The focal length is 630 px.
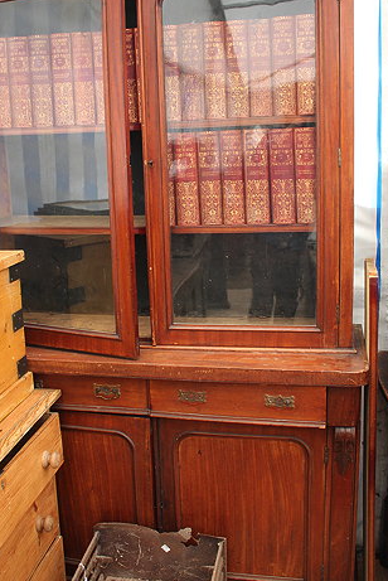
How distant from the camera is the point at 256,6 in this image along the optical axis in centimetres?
175

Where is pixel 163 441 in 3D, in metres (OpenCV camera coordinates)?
(-0.10, 0.47, 2.01)

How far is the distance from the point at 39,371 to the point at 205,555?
30.2 inches

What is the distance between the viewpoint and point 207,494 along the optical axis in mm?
2016

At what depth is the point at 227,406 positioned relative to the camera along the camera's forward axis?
1.92 meters

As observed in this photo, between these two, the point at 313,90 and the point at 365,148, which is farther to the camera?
the point at 365,148

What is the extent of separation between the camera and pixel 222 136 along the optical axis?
1866 millimetres

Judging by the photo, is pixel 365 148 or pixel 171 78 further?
pixel 365 148

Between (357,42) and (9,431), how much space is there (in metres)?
1.66

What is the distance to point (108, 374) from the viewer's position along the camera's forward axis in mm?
1924

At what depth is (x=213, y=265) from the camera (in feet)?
6.36

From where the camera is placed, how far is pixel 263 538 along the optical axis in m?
2.01

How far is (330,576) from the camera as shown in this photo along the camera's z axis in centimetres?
200

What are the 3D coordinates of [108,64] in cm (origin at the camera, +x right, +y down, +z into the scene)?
(-24, -64, 174)

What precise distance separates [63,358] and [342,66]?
118 cm

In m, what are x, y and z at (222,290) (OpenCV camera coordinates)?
(0.09, 0.00, 1.95)

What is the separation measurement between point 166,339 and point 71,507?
66 cm

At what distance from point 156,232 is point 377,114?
2.93ft

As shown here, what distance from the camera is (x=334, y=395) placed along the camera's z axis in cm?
186

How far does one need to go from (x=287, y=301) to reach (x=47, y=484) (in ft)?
2.95
